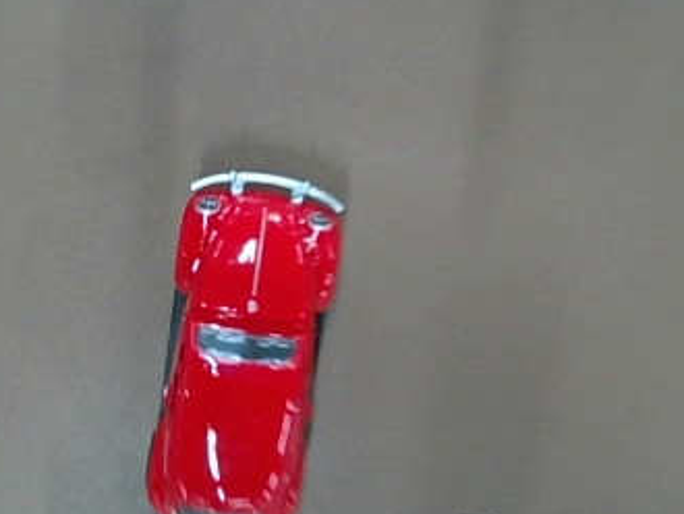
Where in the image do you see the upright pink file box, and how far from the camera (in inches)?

The camera can't see the upright pink file box from here.

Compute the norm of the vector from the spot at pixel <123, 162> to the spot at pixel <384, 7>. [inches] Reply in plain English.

approx 3.4 in

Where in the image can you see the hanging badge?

I can't see the hanging badge here.

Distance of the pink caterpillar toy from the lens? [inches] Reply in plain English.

I can't answer that: there isn't a pink caterpillar toy in the photo.

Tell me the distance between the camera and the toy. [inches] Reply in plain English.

8.5 in or so.

